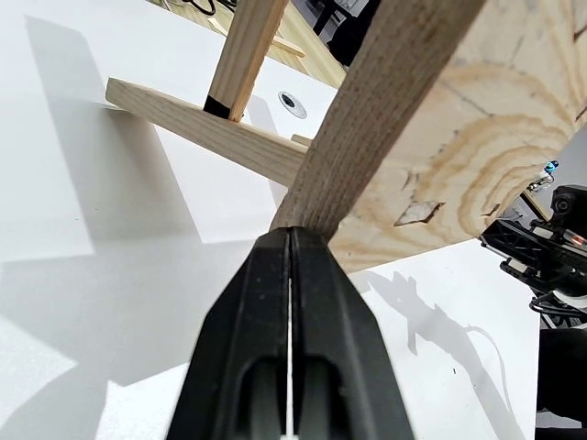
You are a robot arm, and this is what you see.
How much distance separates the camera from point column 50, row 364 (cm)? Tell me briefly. Somewhere near 12.1 centimetres.
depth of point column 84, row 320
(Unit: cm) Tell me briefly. Close to 13.7 centimetres.
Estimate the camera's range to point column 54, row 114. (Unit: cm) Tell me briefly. That's 18.4 centimetres.
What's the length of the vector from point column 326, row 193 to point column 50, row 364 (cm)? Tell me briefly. Approximately 14.0 centimetres.
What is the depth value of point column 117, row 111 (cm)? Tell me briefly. The depth is 21.9 centimetres.
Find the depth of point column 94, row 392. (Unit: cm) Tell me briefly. Depth: 12.5 centimetres.
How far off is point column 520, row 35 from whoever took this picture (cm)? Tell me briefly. Around 8.1 centimetres.
